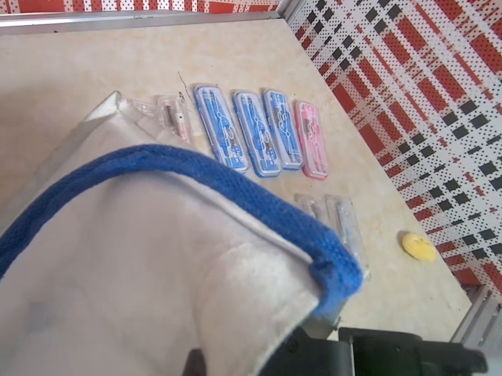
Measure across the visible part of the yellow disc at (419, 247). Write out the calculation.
Physical size ≈ 7.1 cm
Opposite edges: (404, 237), (435, 258)
Size in the image = sqrt((435 - 404)^2 + (258 - 237)^2) = 37 px
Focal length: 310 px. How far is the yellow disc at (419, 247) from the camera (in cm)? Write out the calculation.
Depth = focal length * physical size / size in the image = 310 * 7.1 / 37 = 59.5 cm
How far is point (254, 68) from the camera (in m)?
0.640
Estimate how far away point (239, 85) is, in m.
0.600
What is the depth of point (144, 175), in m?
0.138
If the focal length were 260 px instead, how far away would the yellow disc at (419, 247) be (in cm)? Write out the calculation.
Depth = focal length * physical size / size in the image = 260 * 7.1 / 37 = 49.9 cm
